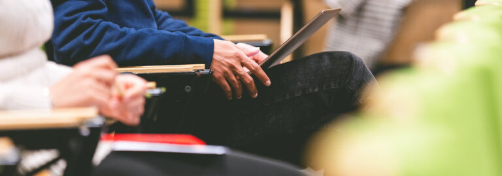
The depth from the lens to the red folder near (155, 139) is 134.8 centimetres.
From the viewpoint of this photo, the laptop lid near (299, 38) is 179.2 centimetres away.
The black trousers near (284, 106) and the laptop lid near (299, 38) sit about 16.8 centimetres from each other.
